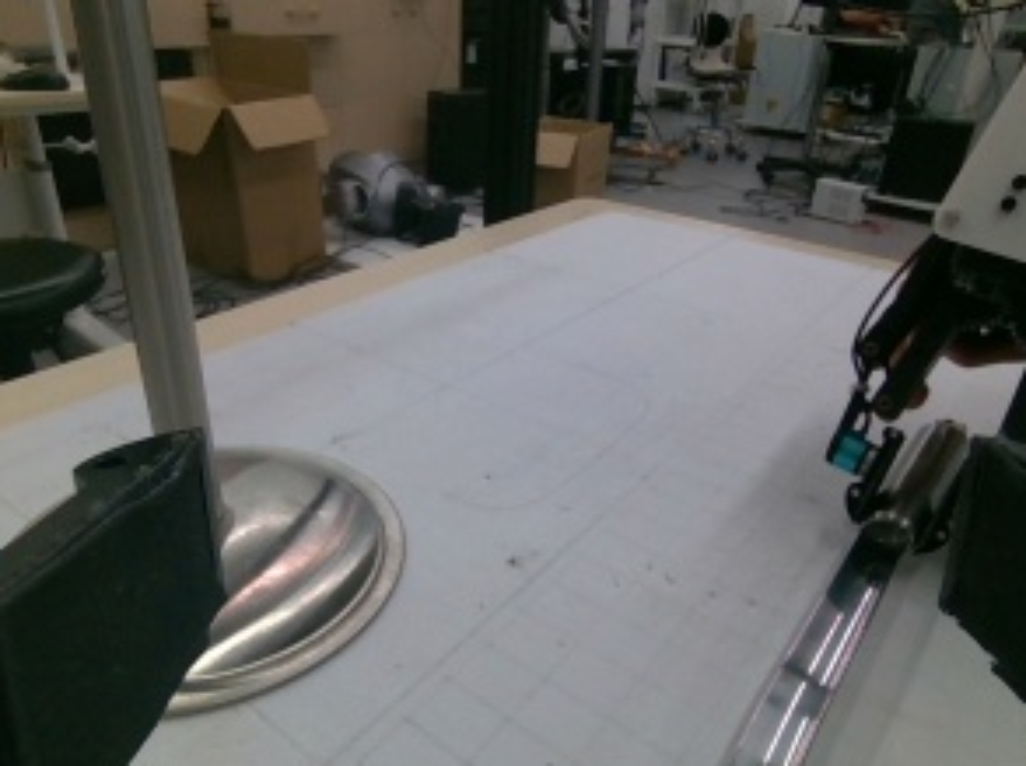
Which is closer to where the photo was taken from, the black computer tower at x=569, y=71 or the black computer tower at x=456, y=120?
the black computer tower at x=456, y=120
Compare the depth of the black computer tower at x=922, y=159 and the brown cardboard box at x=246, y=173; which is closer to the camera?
the brown cardboard box
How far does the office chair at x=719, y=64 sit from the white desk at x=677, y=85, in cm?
26.3 cm
